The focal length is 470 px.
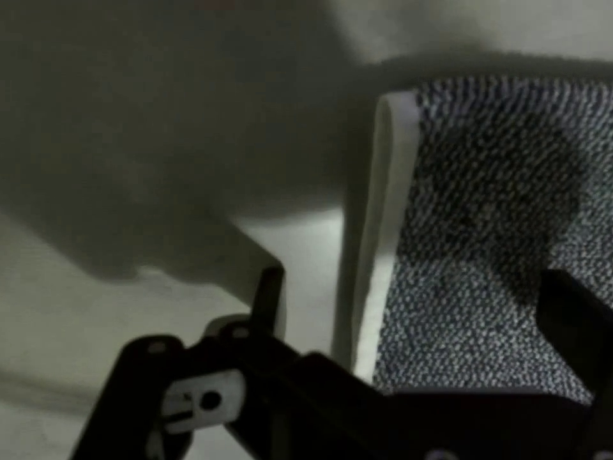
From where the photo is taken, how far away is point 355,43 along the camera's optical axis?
0.12 meters

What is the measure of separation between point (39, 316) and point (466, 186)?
134 millimetres

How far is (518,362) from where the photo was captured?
0.17 m

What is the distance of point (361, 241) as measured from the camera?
14.9cm

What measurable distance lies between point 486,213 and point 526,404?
0.06m

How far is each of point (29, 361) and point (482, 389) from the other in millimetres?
138

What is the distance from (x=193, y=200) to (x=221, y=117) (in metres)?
0.03

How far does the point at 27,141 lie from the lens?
12.4cm

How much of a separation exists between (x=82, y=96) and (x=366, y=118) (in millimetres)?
74

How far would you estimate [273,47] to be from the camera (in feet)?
0.40

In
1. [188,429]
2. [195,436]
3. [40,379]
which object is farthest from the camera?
[195,436]

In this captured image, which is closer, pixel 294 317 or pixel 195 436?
pixel 294 317

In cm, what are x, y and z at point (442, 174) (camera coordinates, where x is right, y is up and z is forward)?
(3.8, 1.5, 12.8)

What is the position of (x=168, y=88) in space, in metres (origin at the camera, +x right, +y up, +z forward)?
(-0.035, 0.036, 0.123)

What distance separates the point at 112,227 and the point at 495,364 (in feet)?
0.44

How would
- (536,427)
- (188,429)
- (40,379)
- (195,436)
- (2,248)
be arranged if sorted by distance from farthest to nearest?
(195,436) > (40,379) > (2,248) > (188,429) > (536,427)

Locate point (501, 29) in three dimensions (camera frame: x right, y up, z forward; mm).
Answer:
(53, 55, 126)

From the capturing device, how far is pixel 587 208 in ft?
0.46

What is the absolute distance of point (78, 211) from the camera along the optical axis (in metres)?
0.13

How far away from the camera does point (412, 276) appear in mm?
142

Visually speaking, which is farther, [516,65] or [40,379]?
[40,379]

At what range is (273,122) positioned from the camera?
130 millimetres

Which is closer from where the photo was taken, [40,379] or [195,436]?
[40,379]
